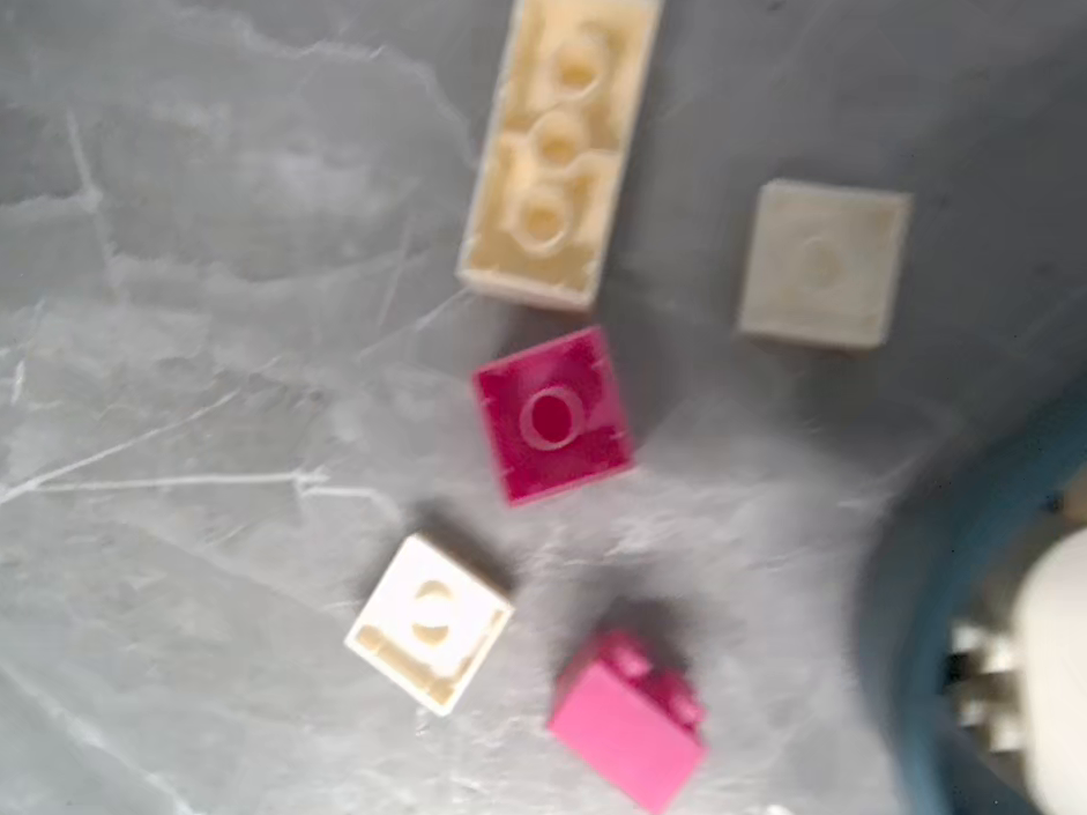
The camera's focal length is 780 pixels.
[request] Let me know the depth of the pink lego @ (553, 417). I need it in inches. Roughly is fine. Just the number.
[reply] 7
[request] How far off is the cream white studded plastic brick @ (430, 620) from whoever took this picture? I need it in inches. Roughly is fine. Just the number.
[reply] 8
